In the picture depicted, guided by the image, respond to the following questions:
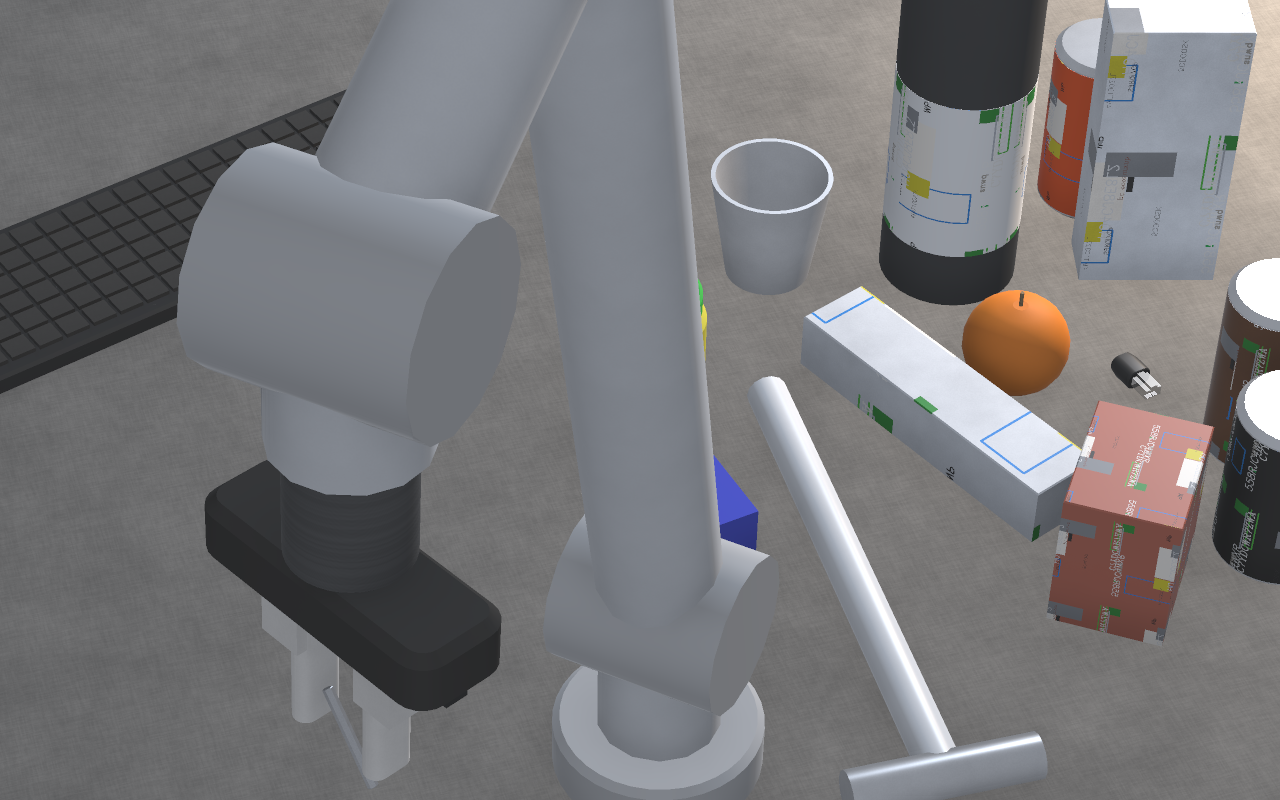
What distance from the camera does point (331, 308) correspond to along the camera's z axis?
44.68 inches

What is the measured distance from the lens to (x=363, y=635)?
123.2 cm

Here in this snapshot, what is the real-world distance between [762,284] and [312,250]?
924mm

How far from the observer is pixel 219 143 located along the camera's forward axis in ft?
7.00

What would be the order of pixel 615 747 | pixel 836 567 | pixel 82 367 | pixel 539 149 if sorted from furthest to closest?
pixel 82 367
pixel 836 567
pixel 615 747
pixel 539 149

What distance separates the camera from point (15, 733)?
69.24 inches

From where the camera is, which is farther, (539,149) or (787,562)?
(787,562)

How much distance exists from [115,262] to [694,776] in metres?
0.57

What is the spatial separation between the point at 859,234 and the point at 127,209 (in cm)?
47.8

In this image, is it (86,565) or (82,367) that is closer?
(86,565)

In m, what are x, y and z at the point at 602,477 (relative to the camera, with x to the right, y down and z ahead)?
(-0.018, 0.037, 1.538)

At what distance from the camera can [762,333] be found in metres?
2.02

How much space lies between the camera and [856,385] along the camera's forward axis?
1960 millimetres

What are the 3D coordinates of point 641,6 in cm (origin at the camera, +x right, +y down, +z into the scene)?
(0.1, -15.8, 128.8)

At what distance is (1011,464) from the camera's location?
187.7cm

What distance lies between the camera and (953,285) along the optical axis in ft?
6.67

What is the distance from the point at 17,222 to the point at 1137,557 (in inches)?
30.58
